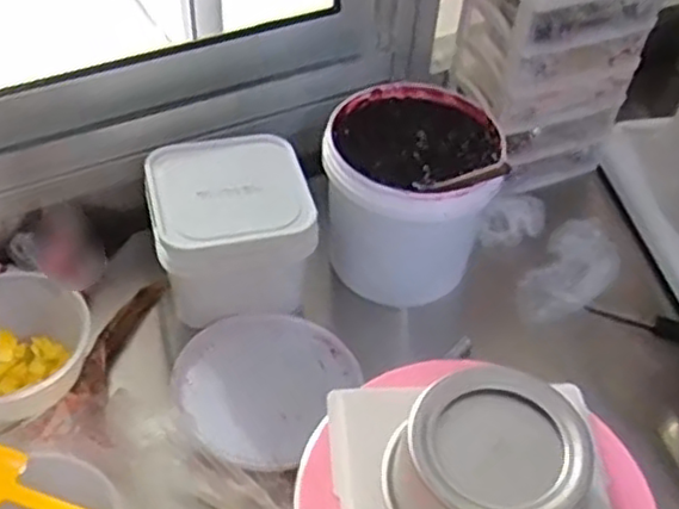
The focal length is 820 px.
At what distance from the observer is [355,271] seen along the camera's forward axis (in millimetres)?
965

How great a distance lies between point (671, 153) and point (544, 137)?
7.73 inches

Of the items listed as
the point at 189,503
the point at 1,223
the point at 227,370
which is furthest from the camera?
the point at 1,223

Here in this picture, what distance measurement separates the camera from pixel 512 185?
107.1 centimetres

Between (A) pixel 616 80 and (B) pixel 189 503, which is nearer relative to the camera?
(B) pixel 189 503

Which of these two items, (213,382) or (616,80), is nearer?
(213,382)

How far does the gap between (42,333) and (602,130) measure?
72.9 cm

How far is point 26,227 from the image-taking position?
927 millimetres

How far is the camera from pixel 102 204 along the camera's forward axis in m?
1.01

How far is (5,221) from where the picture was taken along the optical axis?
95.6cm

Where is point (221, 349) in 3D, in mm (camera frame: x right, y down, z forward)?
(-128, 103, 879)

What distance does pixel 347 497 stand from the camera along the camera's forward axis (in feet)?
2.12

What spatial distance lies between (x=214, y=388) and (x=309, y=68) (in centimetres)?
46.2

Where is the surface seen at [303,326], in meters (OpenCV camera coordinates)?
(-0.040, 0.080, 0.912)

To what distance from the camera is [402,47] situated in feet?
3.46

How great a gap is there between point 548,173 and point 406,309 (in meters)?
0.27

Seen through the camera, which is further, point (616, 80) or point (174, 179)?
point (616, 80)

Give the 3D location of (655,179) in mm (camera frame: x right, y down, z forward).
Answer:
(412, -98, 1060)

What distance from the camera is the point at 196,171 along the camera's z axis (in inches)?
35.18

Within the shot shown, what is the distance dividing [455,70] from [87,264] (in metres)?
0.52

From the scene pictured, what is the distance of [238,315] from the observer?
2.977 ft

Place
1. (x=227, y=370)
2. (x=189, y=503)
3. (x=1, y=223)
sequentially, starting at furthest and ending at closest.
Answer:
1. (x=1, y=223)
2. (x=227, y=370)
3. (x=189, y=503)

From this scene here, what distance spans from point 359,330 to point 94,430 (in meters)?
0.36
